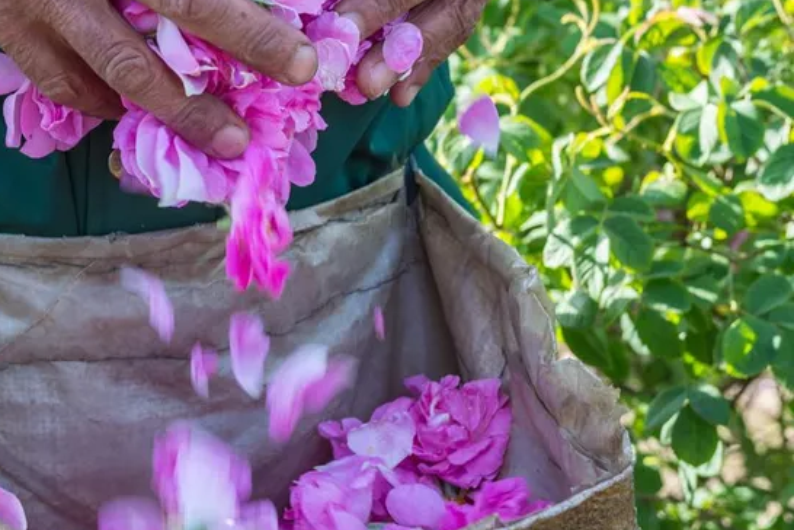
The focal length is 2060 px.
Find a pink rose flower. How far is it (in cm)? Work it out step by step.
Pixel: (460, 428)
Endpoints: (444, 377), (477, 487)
Size in pixels = sqrt((477 - 444)^2 + (487 - 377)^2) = 115 px
Actual size: about 4.4 cm
Distance = focal length * actual size / size in pixels = 2060 * 4.4 / 115 = 78.8 cm
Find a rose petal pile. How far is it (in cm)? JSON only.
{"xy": [272, 112], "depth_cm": 70.8}
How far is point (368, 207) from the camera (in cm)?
83.6
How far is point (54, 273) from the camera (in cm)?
76.2
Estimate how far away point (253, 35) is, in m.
0.673
